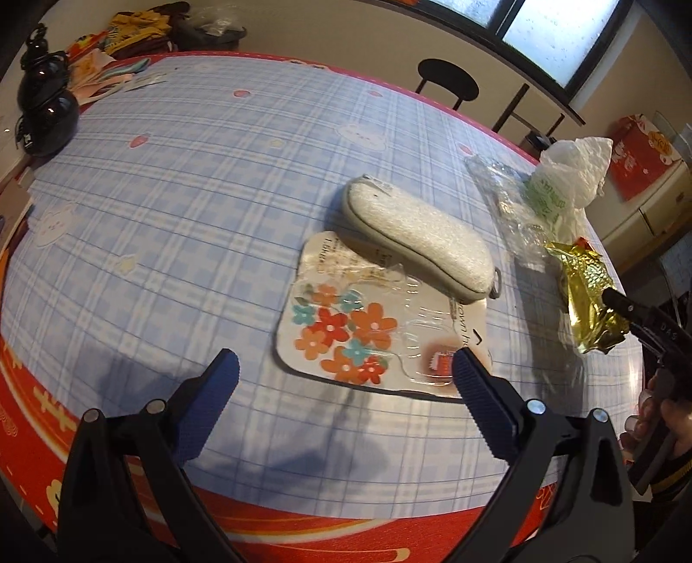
The flowered blister card at 346,328 and the black stool at 447,80 differ in depth, and the closer of them is the flowered blister card.
The z-distance from the camera to the white fuzzy pouch at 414,242 is 19.5 cm.
The vector from the spot at pixel 139,238 to the white fuzzy pouch at 414,242 has a length of 22.1 cm.
